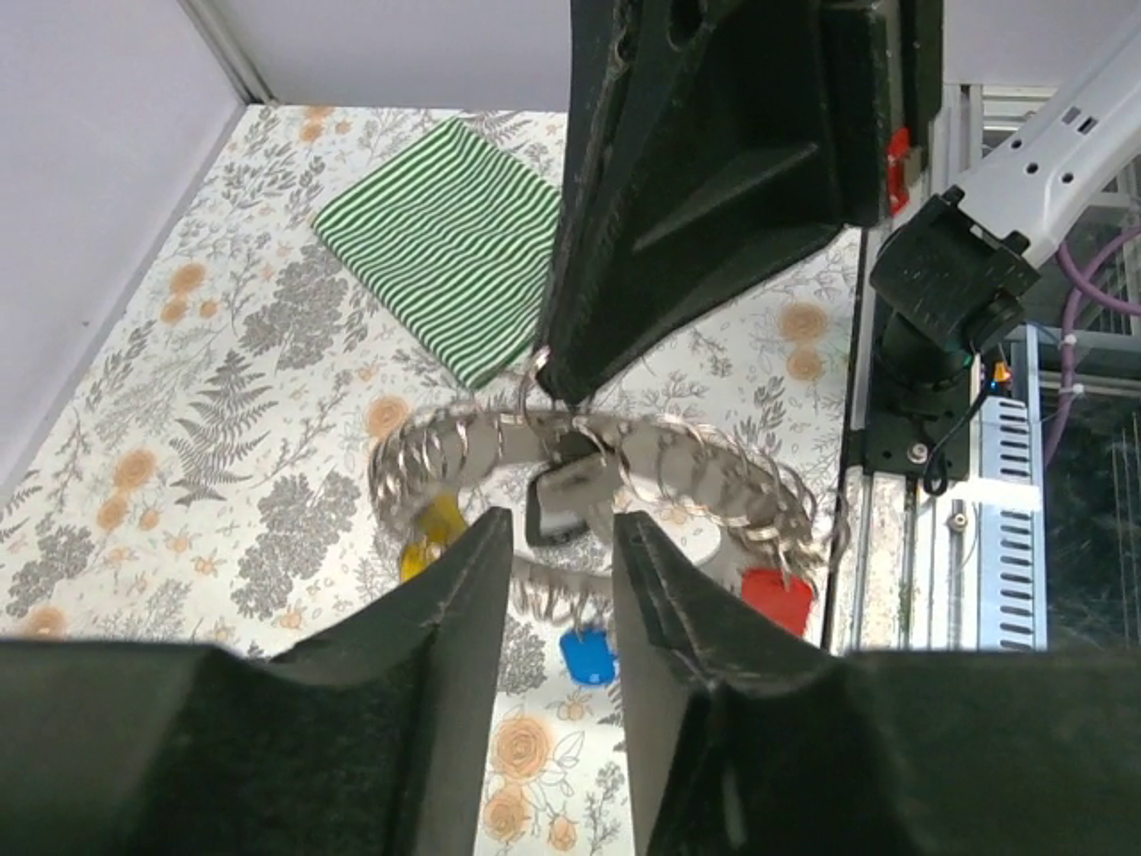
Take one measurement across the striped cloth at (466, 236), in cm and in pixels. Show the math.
Real span ≈ 19.1 cm
Edges: (392, 311), (532, 171)
Span in the image = √((532 − 392)² + (311 − 171)²) = 198 px
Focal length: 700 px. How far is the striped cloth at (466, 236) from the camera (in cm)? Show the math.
Distance from the camera = focal length × real span / span in the image = 700 × 19.1 / 198 = 67.5 cm
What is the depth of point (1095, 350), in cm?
51.6
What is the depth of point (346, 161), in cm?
74.9
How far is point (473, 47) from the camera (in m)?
0.745
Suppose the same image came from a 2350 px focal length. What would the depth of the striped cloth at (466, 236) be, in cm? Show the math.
Distance from the camera = focal length × real span / span in the image = 2350 × 19.1 / 198 = 226.7 cm
